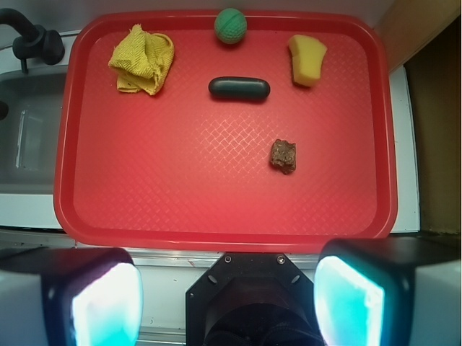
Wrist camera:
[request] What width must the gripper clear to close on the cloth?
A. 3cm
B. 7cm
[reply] B.
